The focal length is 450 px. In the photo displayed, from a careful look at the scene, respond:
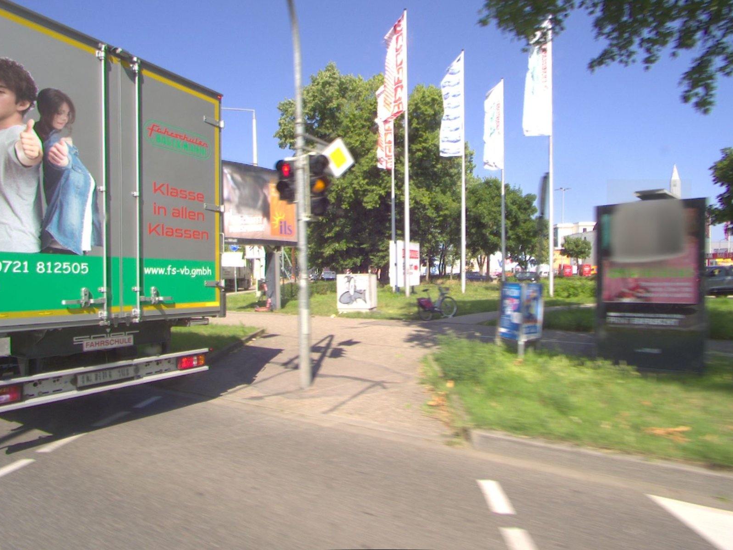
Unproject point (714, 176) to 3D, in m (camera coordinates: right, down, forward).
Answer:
(13.06, -3.54, 16.58)

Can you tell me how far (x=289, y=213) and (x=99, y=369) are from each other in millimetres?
12540

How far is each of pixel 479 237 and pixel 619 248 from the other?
96.2ft

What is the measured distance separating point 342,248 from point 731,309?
116ft

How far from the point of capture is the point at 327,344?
9.53m

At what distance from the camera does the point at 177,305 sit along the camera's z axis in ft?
15.5

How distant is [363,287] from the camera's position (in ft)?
49.1

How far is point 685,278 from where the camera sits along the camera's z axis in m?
6.14

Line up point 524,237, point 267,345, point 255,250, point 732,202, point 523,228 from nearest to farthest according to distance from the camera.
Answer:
point 267,345, point 732,202, point 255,250, point 523,228, point 524,237

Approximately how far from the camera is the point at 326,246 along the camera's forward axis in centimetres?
4596

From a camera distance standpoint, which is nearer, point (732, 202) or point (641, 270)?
point (641, 270)

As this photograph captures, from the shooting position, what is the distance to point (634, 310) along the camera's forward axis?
6482 mm

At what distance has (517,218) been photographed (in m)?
35.7

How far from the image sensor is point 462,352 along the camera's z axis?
594 centimetres

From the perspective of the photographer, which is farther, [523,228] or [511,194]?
[511,194]

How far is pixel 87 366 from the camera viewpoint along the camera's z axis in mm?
6109

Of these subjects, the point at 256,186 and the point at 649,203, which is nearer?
the point at 649,203

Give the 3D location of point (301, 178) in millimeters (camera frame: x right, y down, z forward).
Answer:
(-890, -1269, 6243)

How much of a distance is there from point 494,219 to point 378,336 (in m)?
26.3

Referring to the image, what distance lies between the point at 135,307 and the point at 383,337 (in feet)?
21.3

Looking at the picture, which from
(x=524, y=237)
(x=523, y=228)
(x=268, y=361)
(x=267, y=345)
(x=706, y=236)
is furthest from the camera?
(x=524, y=237)

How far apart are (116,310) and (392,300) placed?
46.0ft

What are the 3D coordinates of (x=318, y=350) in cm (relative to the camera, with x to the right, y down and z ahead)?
(-95, 144, 887)
